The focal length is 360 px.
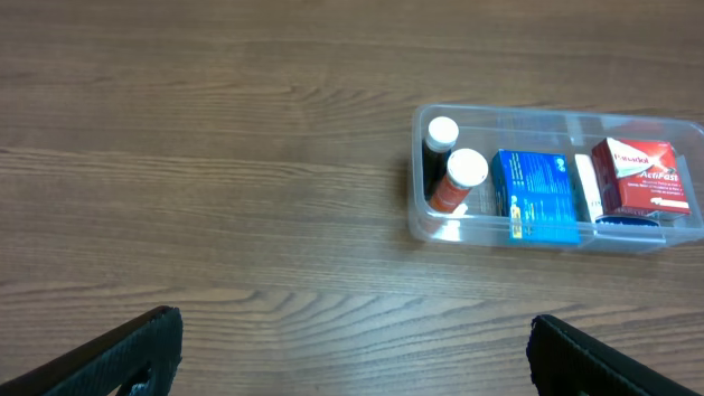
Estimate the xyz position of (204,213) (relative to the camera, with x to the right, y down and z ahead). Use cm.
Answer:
(-17.3, 1.8, 42.6)

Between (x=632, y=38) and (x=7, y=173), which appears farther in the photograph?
(x=632, y=38)

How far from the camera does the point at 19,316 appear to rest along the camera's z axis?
1.222 feet

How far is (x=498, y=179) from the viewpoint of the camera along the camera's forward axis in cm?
43.9

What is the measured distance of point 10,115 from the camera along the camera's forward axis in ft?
1.540

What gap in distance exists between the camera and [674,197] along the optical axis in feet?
1.223

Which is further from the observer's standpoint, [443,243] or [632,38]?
[632,38]

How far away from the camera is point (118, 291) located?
0.386m

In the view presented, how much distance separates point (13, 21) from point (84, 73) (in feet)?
0.508

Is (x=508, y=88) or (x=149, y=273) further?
(x=508, y=88)

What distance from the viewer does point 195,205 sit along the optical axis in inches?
16.92

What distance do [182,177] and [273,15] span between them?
0.975 ft

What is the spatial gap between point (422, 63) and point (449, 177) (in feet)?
0.967

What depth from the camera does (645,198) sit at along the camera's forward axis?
37.2 centimetres

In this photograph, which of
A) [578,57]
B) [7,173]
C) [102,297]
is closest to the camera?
[102,297]

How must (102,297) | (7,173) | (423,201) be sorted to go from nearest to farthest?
(423,201), (102,297), (7,173)

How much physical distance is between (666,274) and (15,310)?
0.720m

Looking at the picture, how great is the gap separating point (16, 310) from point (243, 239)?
23.7cm

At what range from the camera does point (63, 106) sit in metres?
0.479

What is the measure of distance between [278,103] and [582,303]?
445 millimetres

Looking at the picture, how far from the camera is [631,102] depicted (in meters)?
0.523

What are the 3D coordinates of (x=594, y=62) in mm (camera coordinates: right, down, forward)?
(374, -210, 552)

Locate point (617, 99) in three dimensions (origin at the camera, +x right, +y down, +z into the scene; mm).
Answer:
(389, -145, 525)
